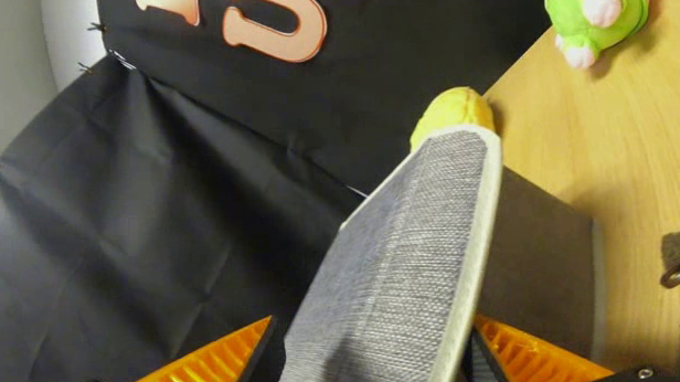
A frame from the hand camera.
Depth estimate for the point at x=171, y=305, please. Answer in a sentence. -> The point at x=171, y=305 is at a depth of 31.8 in.
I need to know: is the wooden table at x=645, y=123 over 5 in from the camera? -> yes
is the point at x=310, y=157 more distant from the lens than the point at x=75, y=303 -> yes
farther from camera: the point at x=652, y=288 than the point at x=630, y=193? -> no
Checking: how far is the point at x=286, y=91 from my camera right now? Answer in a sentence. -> The z-distance from the camera to the point at x=286, y=91 is 39.4 in.
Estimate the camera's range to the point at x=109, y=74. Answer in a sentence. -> From the lens, the point at x=109, y=74 is about 45.0 in away.
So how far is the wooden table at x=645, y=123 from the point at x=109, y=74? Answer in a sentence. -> The 3D distance between the wooden table at x=645, y=123 and the point at x=109, y=74 comes to 61.4 in.
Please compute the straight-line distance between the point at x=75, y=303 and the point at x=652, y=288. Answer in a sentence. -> The direct distance between the point at x=75, y=303 and the point at x=652, y=288 works out to 42.6 in.
